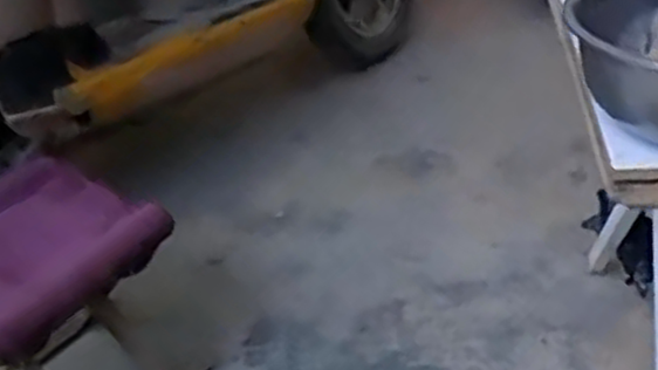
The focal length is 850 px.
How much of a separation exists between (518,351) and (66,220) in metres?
0.669

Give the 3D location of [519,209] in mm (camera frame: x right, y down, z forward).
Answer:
(327, 41, 1461)

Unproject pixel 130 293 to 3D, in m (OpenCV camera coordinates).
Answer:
(-0.322, 0.176, 1.380)

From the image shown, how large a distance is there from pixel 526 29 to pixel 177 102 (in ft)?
2.969

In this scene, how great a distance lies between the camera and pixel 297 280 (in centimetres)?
134.3

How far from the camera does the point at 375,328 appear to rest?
127.2 centimetres

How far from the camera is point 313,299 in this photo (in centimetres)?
131.1

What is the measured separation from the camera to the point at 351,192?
154.4cm

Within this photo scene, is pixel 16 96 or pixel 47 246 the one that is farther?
pixel 16 96

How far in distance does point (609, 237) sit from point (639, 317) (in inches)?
5.54

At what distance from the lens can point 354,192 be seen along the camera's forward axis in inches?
60.97

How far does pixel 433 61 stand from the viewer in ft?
6.273

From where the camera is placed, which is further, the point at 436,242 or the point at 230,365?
the point at 436,242

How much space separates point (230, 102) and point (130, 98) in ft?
0.846

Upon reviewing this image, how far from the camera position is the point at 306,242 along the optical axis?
1.426 meters

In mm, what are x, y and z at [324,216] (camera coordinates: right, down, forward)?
(-7, 55, 1494)

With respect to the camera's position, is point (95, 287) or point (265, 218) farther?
point (265, 218)

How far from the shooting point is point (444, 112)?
174.5 cm

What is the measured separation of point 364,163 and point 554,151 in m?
0.353

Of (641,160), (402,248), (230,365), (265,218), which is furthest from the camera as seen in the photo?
(265,218)

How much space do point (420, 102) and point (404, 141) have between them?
0.153m

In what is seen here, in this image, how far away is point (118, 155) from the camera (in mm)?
1603

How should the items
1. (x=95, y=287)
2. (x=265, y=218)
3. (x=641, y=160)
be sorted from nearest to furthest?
(x=641, y=160) < (x=95, y=287) < (x=265, y=218)
